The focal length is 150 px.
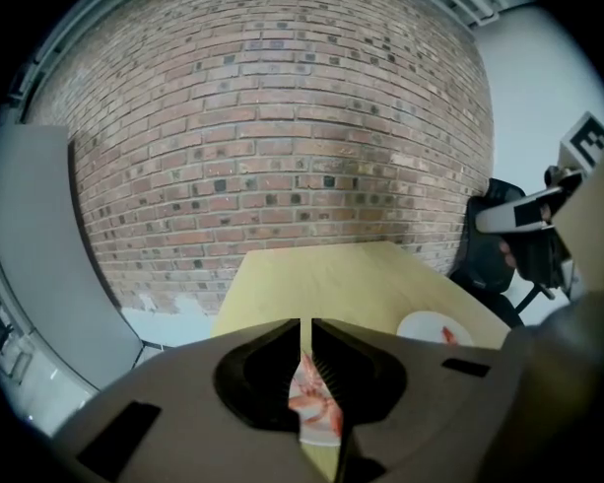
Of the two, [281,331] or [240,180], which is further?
[240,180]

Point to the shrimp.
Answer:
(313, 399)

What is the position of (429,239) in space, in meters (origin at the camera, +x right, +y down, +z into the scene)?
(0.700, -0.017, 0.666)

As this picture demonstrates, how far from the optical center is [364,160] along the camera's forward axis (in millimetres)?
487

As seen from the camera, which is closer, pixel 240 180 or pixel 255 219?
pixel 240 180

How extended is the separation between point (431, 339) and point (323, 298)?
22.5 centimetres

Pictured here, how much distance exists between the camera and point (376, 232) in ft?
1.991

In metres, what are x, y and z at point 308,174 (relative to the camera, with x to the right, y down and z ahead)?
(0.023, -0.231, 0.489)

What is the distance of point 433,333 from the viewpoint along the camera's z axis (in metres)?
0.183

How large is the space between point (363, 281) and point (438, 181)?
0.685 m

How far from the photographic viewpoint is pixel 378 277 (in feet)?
1.211

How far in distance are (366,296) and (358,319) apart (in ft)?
0.248

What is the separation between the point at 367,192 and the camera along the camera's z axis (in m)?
0.536

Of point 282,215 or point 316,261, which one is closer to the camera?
point 316,261

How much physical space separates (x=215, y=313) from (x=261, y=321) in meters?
0.604

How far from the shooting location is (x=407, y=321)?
21.6 cm

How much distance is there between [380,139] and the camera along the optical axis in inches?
18.13

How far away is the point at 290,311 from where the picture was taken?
277mm
